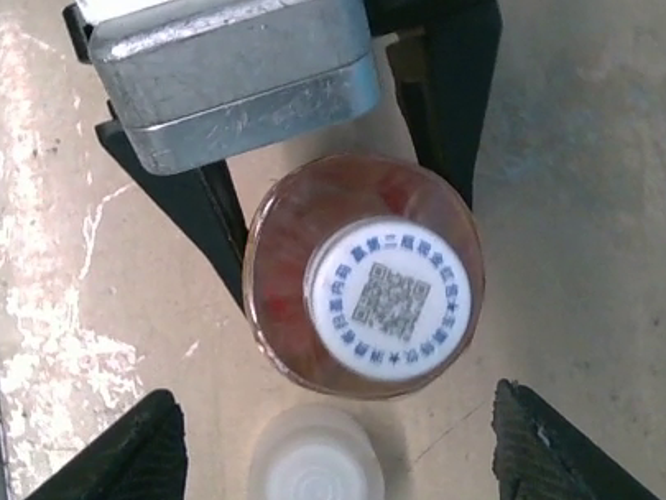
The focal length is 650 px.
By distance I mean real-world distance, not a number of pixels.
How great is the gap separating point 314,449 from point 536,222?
0.148 metres

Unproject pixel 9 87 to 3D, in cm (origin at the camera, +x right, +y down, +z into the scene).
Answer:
(-15.2, -7.6, 29.4)

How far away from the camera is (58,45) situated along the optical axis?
295mm

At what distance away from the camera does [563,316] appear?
314mm

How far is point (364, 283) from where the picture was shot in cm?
12.2

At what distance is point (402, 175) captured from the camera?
0.161 metres

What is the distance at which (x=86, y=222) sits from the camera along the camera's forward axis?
0.975 feet

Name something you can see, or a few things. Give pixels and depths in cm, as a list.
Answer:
- tabletop [625,138]: 31.6 cm

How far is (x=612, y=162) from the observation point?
31.6 cm

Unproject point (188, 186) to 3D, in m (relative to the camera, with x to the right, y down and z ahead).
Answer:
(-0.038, -0.017, 0.169)

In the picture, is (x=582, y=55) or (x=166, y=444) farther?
(x=582, y=55)

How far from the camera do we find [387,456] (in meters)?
0.308

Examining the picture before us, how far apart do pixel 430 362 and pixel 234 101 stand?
0.061 meters

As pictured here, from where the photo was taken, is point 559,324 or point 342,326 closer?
point 342,326

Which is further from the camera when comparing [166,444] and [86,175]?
[86,175]

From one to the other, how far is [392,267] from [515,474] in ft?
0.148

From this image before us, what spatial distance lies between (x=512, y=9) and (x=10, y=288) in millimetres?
274

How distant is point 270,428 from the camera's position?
302mm
